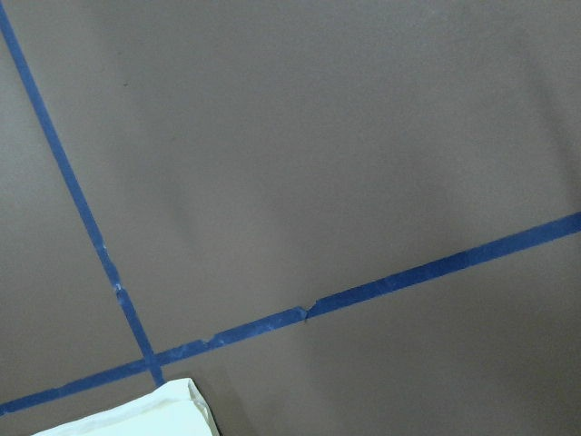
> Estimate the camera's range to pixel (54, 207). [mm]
317 mm
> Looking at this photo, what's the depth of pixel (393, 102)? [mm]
240 mm
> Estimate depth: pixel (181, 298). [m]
0.296 m
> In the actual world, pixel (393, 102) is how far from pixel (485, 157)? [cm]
5.9 cm
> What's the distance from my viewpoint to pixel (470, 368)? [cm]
24.7 cm
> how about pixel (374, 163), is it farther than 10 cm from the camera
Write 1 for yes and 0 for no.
1
